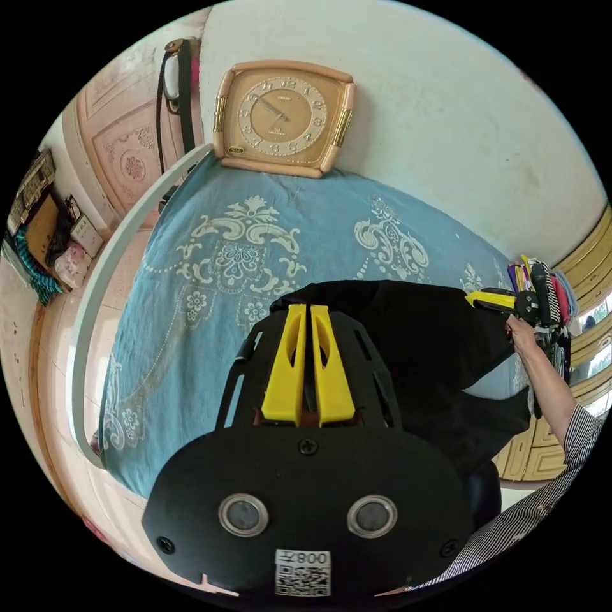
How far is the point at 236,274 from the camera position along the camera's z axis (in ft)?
0.977

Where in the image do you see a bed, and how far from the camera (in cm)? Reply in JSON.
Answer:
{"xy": [255, 255], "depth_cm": 31.8}

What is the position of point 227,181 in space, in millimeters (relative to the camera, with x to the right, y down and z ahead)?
(-216, -347, 378)

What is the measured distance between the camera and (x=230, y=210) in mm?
344

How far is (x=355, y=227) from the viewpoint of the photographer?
39.4 centimetres

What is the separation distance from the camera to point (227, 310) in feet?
0.896

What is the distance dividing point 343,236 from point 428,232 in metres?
0.322

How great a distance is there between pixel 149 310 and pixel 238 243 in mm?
210

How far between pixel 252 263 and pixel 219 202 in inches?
8.00

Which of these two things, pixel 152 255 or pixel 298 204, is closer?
pixel 152 255

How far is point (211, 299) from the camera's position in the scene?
10.77 inches

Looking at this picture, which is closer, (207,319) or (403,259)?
(207,319)

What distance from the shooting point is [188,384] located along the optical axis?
0.220 meters

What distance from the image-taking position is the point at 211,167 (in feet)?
1.238

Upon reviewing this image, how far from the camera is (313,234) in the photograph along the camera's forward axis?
36.0 cm

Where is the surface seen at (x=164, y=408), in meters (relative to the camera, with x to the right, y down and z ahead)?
(-0.219, 0.148, 0.196)

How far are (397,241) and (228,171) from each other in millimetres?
513

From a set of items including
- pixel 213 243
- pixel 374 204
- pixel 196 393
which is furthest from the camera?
pixel 374 204
